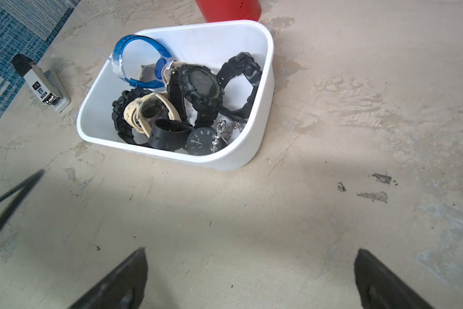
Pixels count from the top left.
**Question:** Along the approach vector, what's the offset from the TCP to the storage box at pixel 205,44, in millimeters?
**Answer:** 255 millimeters forward.

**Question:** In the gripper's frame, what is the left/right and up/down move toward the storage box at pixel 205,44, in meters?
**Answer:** You'd move 0.065 meters left and 0.074 meters up.

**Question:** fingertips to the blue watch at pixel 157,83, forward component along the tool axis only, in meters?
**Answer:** Something like 0.264 meters.

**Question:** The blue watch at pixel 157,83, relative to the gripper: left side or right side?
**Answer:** I'd say left.

